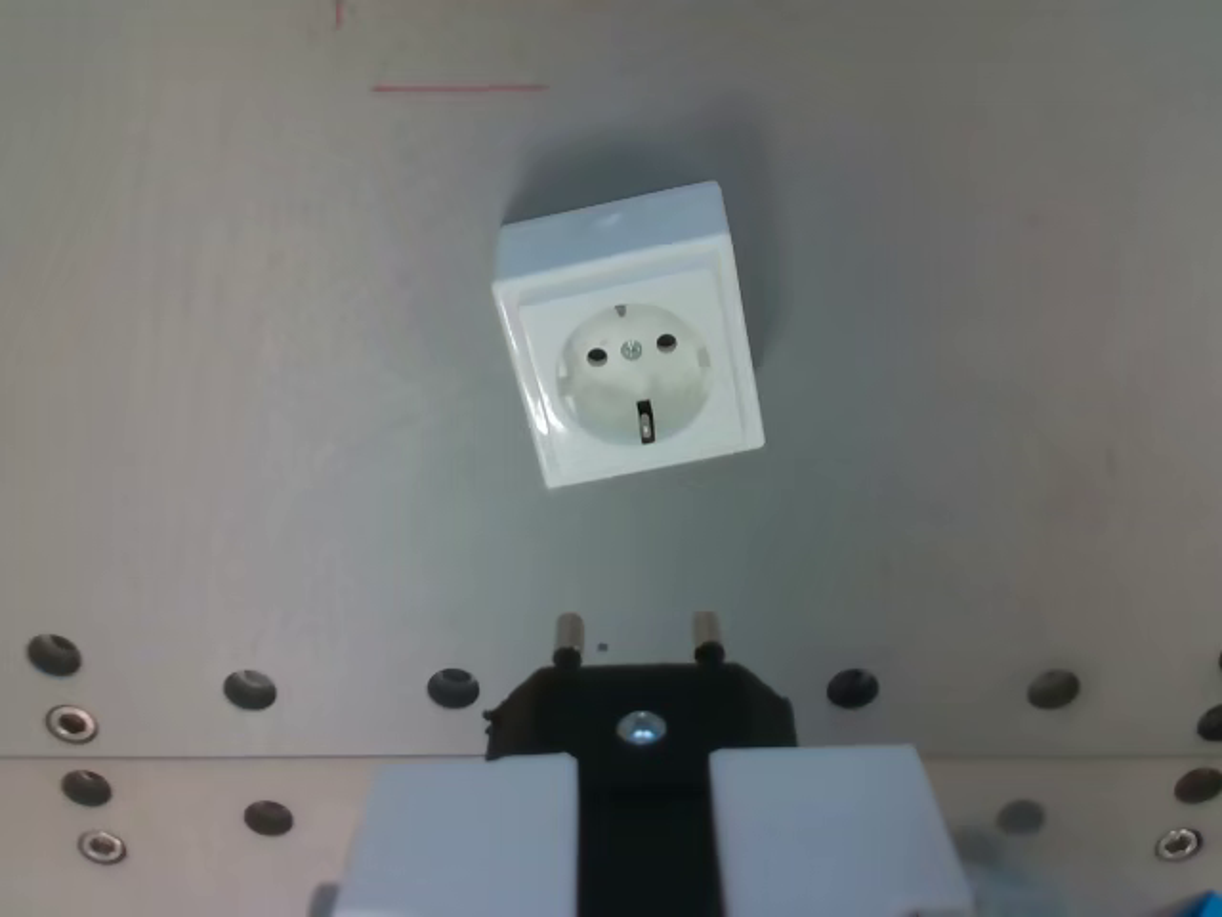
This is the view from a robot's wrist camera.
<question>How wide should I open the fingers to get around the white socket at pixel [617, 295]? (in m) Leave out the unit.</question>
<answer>0.059</answer>
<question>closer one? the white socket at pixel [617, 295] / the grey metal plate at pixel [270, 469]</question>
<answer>white socket</answer>
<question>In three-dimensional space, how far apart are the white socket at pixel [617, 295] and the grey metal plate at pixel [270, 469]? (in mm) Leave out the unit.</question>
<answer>140</answer>
